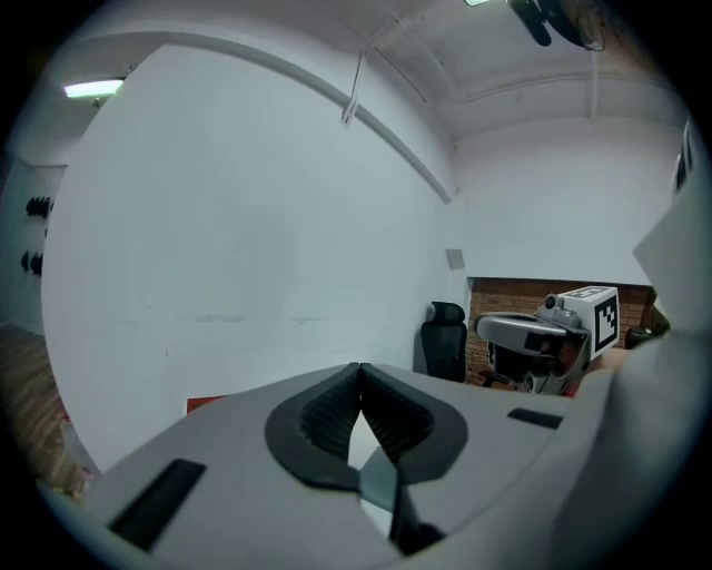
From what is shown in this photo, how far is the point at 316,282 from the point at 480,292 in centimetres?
158.6

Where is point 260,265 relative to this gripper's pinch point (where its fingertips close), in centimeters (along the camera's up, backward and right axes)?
(11.5, -38.1, -31.1)

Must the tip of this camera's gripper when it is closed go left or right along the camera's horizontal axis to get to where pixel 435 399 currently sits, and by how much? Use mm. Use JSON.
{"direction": "right", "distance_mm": 26}

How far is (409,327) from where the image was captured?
3.504 ft

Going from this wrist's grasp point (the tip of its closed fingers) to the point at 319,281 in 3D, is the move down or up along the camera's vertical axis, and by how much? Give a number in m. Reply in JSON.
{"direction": "up", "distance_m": 0.068}

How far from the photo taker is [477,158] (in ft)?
4.269

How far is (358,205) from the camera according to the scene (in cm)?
73.3

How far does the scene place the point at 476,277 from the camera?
1392mm

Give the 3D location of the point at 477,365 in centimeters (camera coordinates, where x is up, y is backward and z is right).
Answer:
(-79.3, -133.9, 119.0)

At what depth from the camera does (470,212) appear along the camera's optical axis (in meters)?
1.389

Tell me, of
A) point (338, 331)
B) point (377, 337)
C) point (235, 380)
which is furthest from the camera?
point (377, 337)

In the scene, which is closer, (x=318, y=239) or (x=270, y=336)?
(x=270, y=336)

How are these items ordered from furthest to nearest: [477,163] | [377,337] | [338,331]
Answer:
[477,163]
[377,337]
[338,331]

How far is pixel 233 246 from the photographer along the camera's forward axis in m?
0.432

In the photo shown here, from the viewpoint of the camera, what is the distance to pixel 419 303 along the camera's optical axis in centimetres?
113.9

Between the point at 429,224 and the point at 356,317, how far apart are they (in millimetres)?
952

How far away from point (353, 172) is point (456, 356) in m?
1.413

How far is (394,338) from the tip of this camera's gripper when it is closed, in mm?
920

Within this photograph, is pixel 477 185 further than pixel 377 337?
Yes

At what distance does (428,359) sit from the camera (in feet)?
3.388

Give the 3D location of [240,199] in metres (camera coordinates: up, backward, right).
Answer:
(0.265, -0.430, -0.359)

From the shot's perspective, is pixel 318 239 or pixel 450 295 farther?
pixel 450 295

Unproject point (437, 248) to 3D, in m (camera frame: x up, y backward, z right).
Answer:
(0.299, -1.297, 0.677)

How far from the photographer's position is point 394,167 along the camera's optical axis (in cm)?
89.6

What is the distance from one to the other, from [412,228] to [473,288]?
101.1 centimetres

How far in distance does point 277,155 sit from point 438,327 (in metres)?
1.352

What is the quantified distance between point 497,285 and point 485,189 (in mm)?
938
